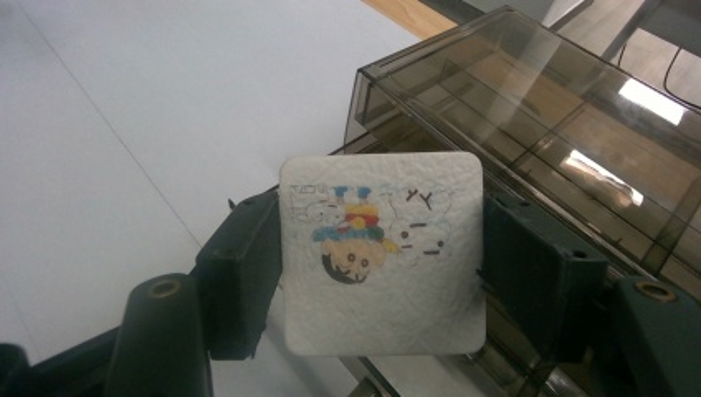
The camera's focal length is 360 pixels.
What distance is the spot at pixel column 488, row 225 from the camera at? (in inches) Answer: 3 in
distance from camera to the spot at pixel column 505, row 237? (in inches) Answer: 3 in
Give a pixel on a square white coaster, and its distance along the optical axis in inches. Answer: column 381, row 252, 3 in
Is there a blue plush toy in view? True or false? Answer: False
